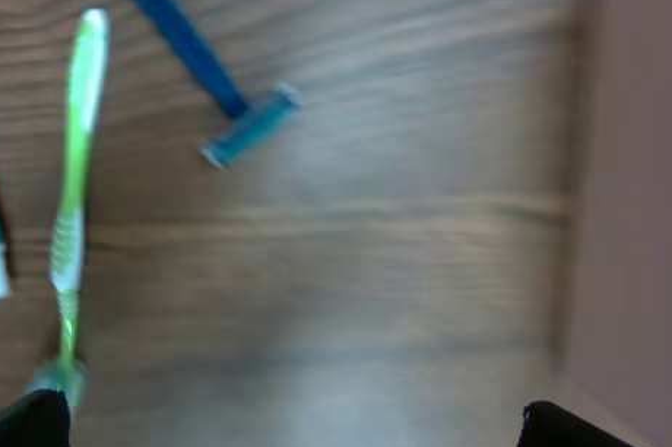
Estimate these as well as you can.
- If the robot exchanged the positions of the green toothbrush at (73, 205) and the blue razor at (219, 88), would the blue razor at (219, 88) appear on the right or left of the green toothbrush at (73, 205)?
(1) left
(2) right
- 1
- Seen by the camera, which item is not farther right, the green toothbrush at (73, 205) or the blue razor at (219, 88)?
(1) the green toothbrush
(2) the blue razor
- 1
